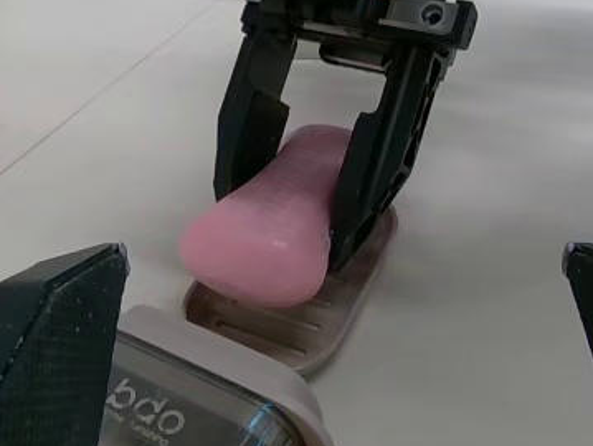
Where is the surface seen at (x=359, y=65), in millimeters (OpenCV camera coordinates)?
(22, -54, 220)

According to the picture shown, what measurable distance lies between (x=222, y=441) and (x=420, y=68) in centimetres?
11.9

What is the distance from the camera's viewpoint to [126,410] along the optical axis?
155 millimetres

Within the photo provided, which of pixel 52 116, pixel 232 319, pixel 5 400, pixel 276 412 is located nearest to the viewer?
pixel 5 400

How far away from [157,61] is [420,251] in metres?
0.209

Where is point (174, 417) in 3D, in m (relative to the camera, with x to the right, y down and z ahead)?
(-0.029, 0.046, 0.153)

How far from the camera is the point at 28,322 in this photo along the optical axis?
0.221 ft

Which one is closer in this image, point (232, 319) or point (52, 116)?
point (232, 319)

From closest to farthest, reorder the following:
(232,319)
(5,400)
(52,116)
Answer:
(5,400) < (232,319) < (52,116)

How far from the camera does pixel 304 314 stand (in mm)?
219

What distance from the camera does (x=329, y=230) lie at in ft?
0.656

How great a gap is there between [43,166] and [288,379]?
0.634ft

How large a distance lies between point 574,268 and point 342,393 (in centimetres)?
11.4

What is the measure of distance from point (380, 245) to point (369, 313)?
0.033 m

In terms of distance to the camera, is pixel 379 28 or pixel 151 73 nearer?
pixel 379 28

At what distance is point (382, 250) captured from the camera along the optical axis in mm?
245

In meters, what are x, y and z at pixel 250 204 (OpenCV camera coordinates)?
(-0.014, -0.006, 0.196)

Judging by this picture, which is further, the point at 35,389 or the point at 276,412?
the point at 276,412

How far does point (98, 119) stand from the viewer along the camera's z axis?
331mm

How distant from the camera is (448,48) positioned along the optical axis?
190 mm

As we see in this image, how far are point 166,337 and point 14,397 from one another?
109 millimetres

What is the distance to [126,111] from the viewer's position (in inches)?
13.23

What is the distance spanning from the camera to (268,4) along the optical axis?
7.86 inches
